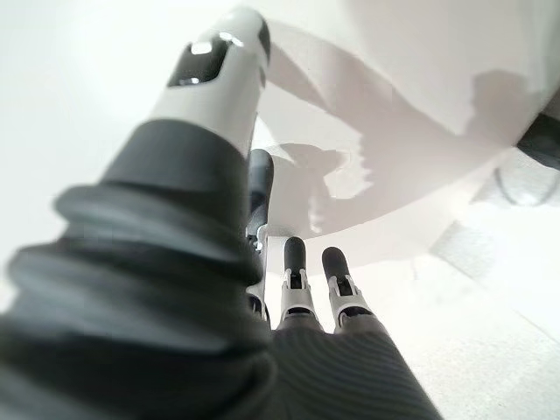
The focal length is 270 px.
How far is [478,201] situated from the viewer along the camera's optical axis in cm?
55.3

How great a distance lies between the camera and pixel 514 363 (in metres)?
0.505

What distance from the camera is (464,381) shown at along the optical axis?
1.832ft

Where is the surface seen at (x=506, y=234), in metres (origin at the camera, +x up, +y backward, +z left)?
(-0.076, -0.522, -0.453)

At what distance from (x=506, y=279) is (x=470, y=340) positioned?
14.1cm

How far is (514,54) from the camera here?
27.9 cm

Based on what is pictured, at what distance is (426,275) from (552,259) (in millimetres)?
199

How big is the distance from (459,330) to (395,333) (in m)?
0.129

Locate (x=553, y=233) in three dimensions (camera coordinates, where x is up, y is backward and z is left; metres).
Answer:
(-0.067, -0.479, -0.498)

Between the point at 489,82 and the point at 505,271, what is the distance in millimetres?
410

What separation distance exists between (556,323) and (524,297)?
0.053 metres

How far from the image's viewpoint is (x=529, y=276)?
49.7 centimetres

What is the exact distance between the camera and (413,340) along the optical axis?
2.032 feet

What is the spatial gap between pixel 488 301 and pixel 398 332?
7.65 inches

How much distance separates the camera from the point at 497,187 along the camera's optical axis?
53.3 cm

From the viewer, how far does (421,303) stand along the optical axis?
2.007ft

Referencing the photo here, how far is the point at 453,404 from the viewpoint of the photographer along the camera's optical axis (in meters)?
0.569

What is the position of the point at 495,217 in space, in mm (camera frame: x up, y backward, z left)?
(-45, -533, -444)
